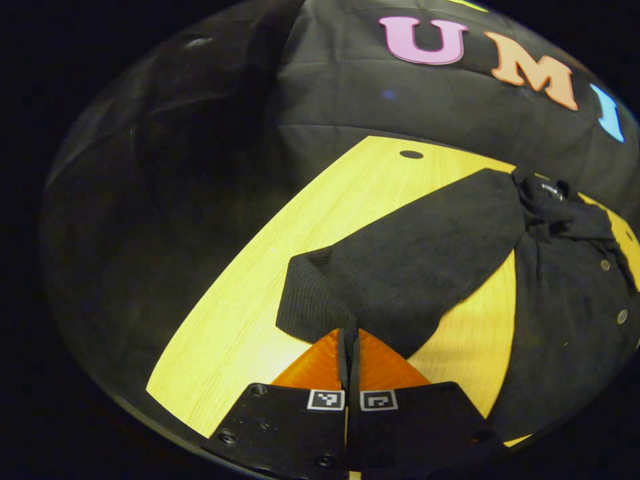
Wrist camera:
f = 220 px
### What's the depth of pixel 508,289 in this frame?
~138 millimeters

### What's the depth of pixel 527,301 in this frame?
~116 millimeters

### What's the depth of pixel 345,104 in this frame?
~609 millimeters

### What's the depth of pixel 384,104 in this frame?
~560 millimeters

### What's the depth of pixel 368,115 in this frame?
~618 millimeters

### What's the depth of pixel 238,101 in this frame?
~462 millimeters

